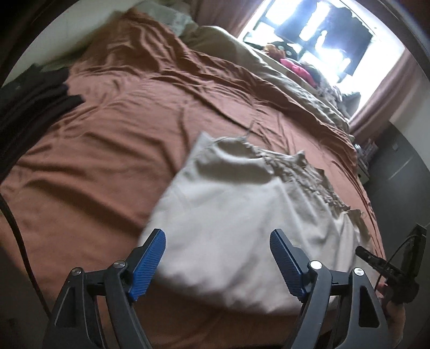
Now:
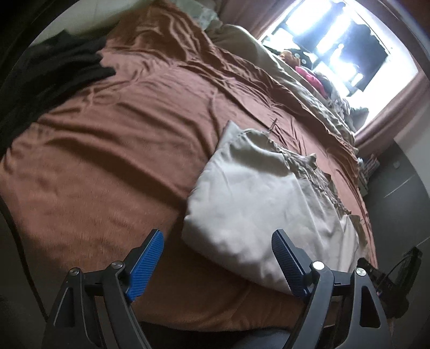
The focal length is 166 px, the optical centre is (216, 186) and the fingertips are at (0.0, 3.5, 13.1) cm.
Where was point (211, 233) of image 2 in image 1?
[165, 267]
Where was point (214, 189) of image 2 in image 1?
[170, 218]
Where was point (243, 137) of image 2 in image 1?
[212, 149]
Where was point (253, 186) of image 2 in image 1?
[224, 203]
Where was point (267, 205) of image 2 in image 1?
[240, 222]
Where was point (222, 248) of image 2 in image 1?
[179, 281]
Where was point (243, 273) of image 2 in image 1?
[206, 301]
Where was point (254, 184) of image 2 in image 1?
[226, 200]
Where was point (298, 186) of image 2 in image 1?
[283, 192]
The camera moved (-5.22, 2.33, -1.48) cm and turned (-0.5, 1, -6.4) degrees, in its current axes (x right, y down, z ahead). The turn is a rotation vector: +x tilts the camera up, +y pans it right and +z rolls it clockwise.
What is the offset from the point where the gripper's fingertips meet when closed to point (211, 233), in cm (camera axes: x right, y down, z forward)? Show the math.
Match in image 1: (165, 267)
Lens distortion: too large to triangulate
Depth ≈ 14.5 cm
Right of the camera ≈ -0.4 cm
Down from the camera ≈ 4.3 cm
Offset = (right, down, depth) − fingertips = (-0.4, 4.3, 14.5) − (0.0, 3.5, 13.1) = (-0.4, 0.8, 1.4) cm
Would the fingertips close on that exact spot? maybe
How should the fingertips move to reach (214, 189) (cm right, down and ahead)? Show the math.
Match in image 1: (170, 218)
Lens distortion: small
Corrected for the turn = (170, 218) rotated by (0.5, -1, 6.4) degrees = (164, 211)
Shift in x = 164 − 214 = -50 px
Pixels from centre = 164 − 216 = -52 px
Depth = (focal length × move right − pixels from centre × move ahead) ÷ shift = (166 × (-5.22) − (-52) × (-1.48)) ÷ (-50) = (-866.52 − 76.96) ÷ (-50) = -943.48 ÷ (-50) = 18.9 cm
Right of the camera = (x − centre x) × depth ÷ focal length = (214 − 216) × 18.9 ÷ 166 = -0.2 cm
Down from the camera = (y − centre y) × depth ÷ focal length = (189 − 186) × 18.9 ÷ 166 = 0.3 cm
Offset = (right, down, depth) − fingertips = (-0.2, 0.3, 18.9) − (0.0, 3.5, 13.1) = (-0.2, -3.2, 5.8) cm
Would the fingertips close on that exact spot? no
